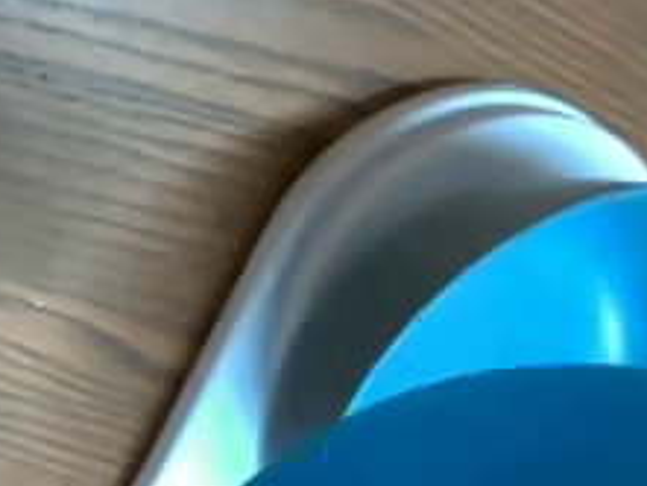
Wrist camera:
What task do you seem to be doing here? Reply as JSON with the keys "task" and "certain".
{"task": "unclear, possibly handling or stacking curved dishes", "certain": false}
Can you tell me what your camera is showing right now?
A close-up shows a shiny white or grey curved rim, with smooth blue rounded shapes in front of it, against a brown wood-grain surface.
the bowl located at (622, 288) further than 30 inches from cam
(Y/N)
N
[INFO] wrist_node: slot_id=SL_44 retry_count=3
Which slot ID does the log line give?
The slot ID in the log line is SL_44.
Farther one, the surface at (622, 159) or the surface at (21, 235)? Tell me briefly.
That would be the surface at (622, 159).
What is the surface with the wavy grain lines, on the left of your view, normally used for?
Putting things on
What depth would a depth sensor at the camera report for the surface at (238, 320) (inches)? Tell me briefly.
Depth: 11.4 inches.
